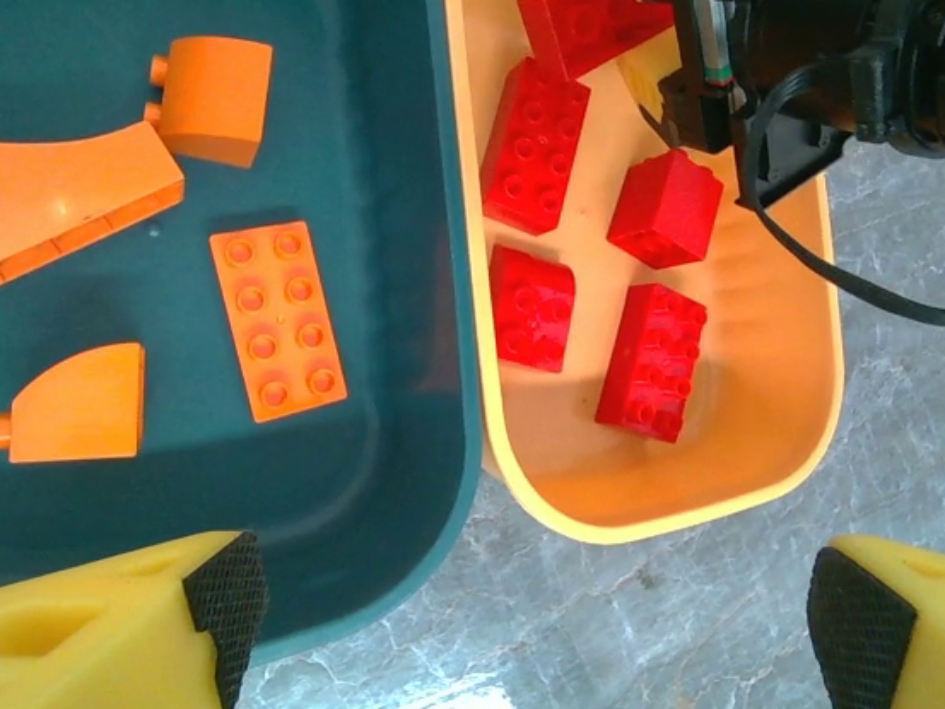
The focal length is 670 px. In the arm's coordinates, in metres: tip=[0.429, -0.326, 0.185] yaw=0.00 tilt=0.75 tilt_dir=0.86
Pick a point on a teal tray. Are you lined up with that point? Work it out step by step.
Teal tray: at (419, 470)
Spot straight below the gripper: (299, 455)
Gap right in the image ≈ 0.029 m
Gap up in the image ≈ -0.003 m
Image right, in the arm's axes = (cos(yaw), sin(yaw)) = (cos(0.00), sin(0.00)) = (1.000, 0.000)
Image up, in the arm's axes = (-sin(yaw), cos(yaw)) = (0.000, 1.000)
Move = gap right × image right + gap up × image up = 0.029 × (1.000, 0.000) + (-0.003) × (0.000, 1.000) = (0.029, -0.003) m
Goal = tip + move = (0.429, -0.326) + (0.029, -0.003) = (0.458, -0.329) m
Distance to move = √(0.029² + (-0.003)²) = 0.029 m
Lined up (within 0.02 m)? 0.029 ≥ 0.02, so no
